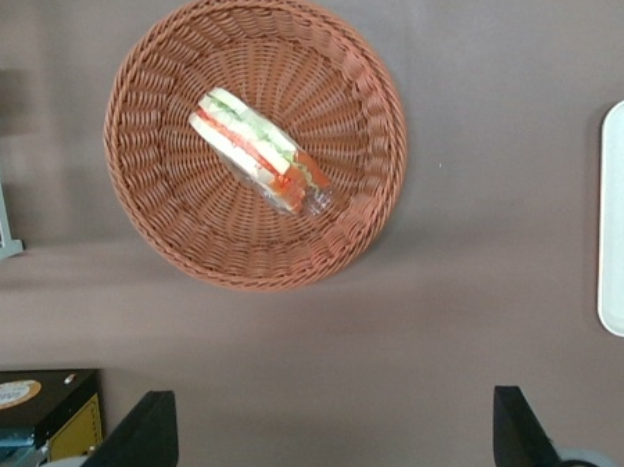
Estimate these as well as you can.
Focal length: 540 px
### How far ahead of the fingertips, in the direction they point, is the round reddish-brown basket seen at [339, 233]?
Roughly 398 mm ahead of the tips.

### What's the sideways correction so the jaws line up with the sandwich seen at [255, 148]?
It's 88 mm to the left.

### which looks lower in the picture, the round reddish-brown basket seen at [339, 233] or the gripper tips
In the picture, the gripper tips appear lower than the round reddish-brown basket seen at [339, 233].

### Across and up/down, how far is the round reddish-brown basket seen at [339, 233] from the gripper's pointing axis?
It's 20 mm to the left and 50 mm down in the gripper's frame.

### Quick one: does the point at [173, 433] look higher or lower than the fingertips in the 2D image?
In the 2D image, the point at [173, 433] appears lower than the fingertips.

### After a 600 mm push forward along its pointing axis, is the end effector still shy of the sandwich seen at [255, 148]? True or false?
False

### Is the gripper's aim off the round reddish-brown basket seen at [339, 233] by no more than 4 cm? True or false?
False

